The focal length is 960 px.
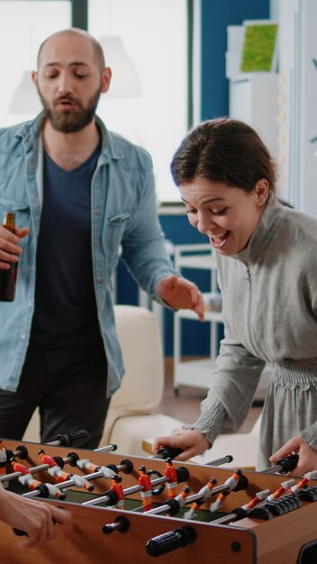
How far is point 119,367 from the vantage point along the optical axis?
281 centimetres

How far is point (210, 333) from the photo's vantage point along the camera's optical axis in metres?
7.43

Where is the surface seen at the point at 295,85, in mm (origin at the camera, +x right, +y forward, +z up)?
(833, 5852, 1194)

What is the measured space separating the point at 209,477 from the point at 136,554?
37cm

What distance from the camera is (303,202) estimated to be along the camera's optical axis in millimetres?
5828

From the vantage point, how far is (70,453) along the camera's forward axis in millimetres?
2025

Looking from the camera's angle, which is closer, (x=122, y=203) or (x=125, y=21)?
(x=122, y=203)

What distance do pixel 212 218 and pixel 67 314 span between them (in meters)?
0.88

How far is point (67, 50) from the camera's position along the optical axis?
107 inches

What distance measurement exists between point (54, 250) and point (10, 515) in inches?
48.9

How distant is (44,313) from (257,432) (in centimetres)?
134

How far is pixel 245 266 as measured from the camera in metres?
2.10

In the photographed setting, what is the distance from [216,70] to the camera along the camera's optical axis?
732 cm

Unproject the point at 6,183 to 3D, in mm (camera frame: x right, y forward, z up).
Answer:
(-437, 2777, 284)

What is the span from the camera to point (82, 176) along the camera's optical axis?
278 cm

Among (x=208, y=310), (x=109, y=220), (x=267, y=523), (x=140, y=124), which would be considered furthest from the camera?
(x=140, y=124)

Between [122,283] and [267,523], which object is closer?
[267,523]

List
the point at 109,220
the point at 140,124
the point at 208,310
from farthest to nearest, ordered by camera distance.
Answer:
the point at 140,124, the point at 208,310, the point at 109,220

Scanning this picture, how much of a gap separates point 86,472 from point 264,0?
20.1 feet

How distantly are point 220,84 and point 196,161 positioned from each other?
5597 mm

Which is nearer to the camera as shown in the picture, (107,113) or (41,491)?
(41,491)

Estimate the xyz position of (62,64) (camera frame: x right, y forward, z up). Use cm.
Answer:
(-27, 271, 61)

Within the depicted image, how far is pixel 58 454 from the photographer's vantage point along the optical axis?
6.76 feet
